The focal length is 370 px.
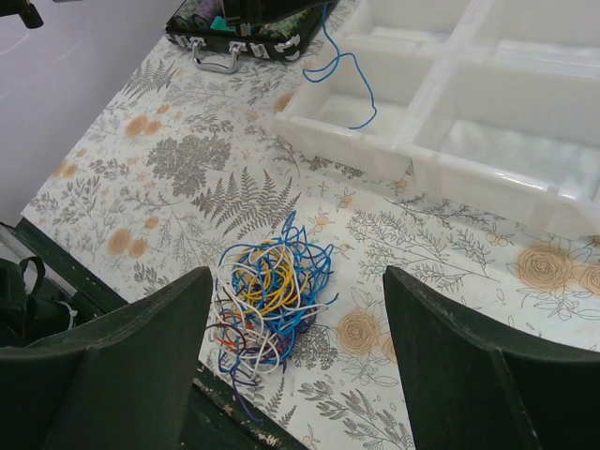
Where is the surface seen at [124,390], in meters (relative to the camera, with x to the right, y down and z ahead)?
(-0.037, 0.034, 0.078)

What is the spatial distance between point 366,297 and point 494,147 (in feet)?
0.664

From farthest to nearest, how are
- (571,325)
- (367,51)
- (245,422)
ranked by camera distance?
(367,51) → (245,422) → (571,325)

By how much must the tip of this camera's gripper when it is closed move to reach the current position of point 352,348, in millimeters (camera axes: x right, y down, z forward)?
(50, 91, 192)

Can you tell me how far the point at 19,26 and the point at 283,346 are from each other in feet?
2.180

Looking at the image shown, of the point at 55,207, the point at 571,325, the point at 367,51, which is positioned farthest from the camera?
the point at 55,207

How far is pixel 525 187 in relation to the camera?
0.890 feet

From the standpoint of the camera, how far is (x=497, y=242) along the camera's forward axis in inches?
13.25

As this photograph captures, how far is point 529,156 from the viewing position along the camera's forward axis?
0.358 meters

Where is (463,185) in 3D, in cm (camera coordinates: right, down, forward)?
(14.2, -3.8, 31.9)

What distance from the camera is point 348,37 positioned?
0.409 meters

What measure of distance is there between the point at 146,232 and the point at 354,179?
0.290m

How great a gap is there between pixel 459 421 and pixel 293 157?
1.341ft

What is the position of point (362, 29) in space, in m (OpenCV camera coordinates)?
(0.084, -0.269, 0.494)

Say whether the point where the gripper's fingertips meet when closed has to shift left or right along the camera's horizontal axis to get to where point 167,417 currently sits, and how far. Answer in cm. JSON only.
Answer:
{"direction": "left", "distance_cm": 3.6}

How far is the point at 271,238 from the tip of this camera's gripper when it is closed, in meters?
0.277

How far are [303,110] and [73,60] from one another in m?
0.492

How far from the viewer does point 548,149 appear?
35.4cm

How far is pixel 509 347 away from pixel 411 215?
31.7 cm

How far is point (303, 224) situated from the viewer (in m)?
0.418

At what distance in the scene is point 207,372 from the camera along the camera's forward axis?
391mm

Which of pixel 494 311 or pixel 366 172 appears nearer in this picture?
pixel 494 311

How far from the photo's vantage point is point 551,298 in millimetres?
302

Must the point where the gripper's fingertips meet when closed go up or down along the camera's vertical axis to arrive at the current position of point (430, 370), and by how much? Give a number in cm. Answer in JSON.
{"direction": "down", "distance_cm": 1.9}

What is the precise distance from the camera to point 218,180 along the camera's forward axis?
0.495 meters

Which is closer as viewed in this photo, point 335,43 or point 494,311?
point 494,311

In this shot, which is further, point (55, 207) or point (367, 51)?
point (55, 207)
